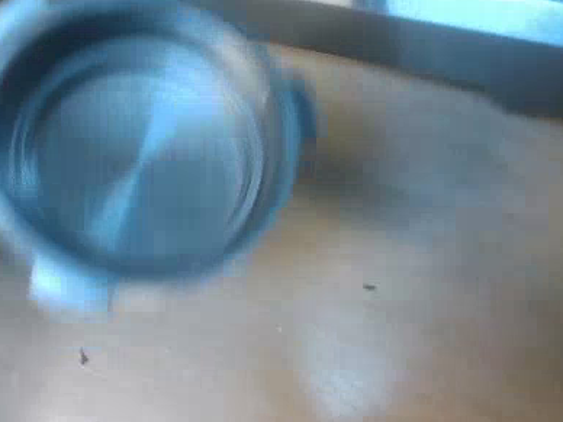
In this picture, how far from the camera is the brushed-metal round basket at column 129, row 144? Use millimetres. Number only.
180
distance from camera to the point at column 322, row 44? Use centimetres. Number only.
28.5
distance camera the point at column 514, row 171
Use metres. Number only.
0.293
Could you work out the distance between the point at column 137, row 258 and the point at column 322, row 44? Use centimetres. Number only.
13.5
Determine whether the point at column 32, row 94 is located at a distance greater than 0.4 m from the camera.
no
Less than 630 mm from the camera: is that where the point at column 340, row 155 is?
yes
